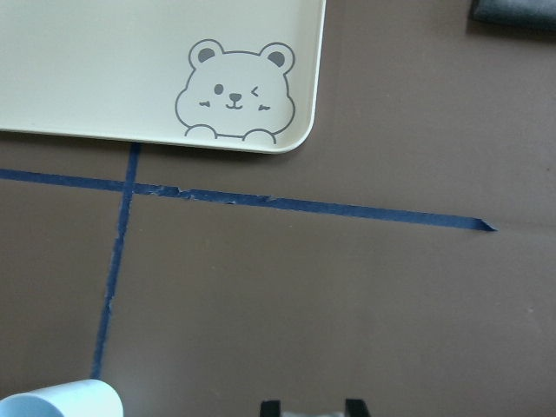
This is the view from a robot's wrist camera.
<question>farther from camera: pixel column 420, row 259 or pixel column 142, row 94? Format: JSON</question>
<answer>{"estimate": "pixel column 142, row 94"}</answer>
<question>Which sits in front relative to the camera, pixel column 415, row 283 or pixel column 91, row 19? Format: JSON</question>
<answer>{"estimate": "pixel column 415, row 283"}</answer>
<question>Given 240 mm, is pixel column 487, row 299 nearer the camera than that? Format: JSON</question>
<answer>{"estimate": false}</answer>
<question>What's the distance to pixel column 199, row 350 from the camera position? (in mm) Format: JSON</question>
<answer>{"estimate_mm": 341}</answer>
<question>What's the distance to pixel column 71, row 177 from the camera position? (in mm) Format: JSON</question>
<answer>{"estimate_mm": 380}</answer>
